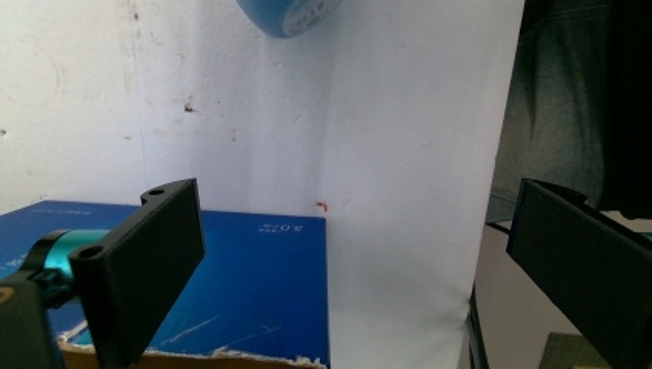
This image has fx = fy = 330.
| estimated depth of the point at column 577, row 206 | 77 millimeters. |
| estimated depth of the point at column 160, row 116 | 268 millimeters. |
| estimated depth of the point at column 558, row 217 | 82 millimeters. |
| estimated depth of the point at column 111, row 152 | 275 millimeters. |
| estimated depth of the point at column 300, row 168 | 280 millimeters. |
